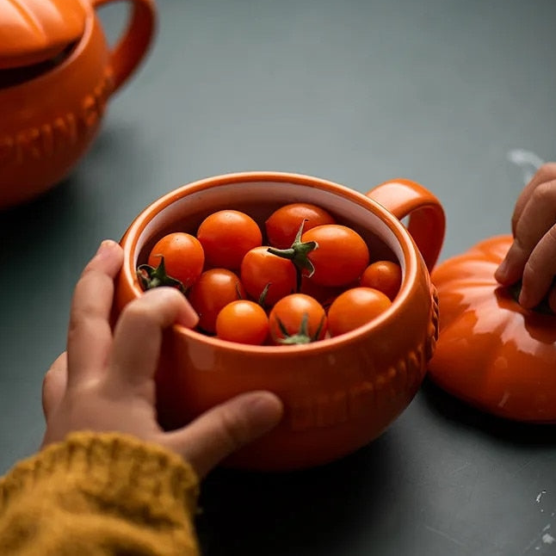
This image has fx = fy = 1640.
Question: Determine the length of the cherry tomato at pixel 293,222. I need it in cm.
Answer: 2.6 centimeters.

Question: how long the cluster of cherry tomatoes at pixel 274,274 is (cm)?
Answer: 10.1 centimeters.

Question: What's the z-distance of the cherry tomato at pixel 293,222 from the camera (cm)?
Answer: 66.5 centimeters.

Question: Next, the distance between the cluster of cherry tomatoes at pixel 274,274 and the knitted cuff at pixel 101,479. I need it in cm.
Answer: 11.3 centimeters.

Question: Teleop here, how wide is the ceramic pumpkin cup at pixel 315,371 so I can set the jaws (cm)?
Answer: 11.2 centimeters.

